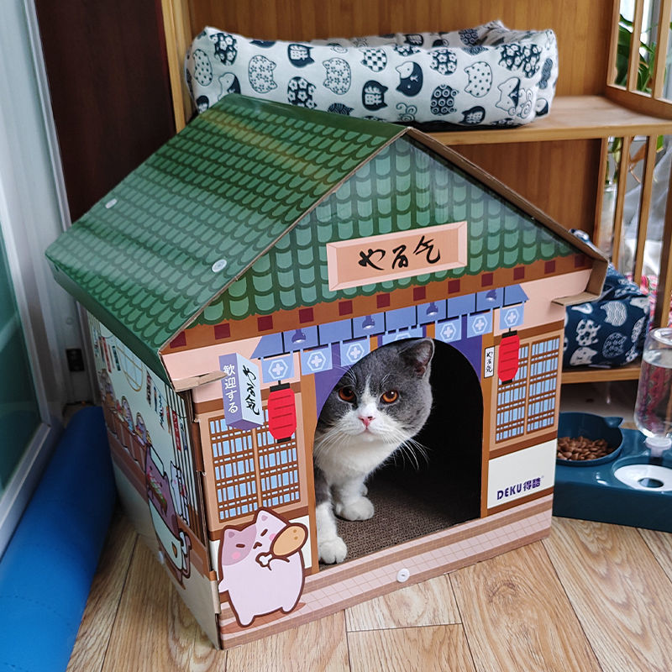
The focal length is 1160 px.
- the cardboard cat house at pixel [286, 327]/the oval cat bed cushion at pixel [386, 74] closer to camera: the cardboard cat house
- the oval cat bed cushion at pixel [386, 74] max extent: 1.6 ft
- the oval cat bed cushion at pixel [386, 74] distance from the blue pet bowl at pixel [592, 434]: 1.9 ft
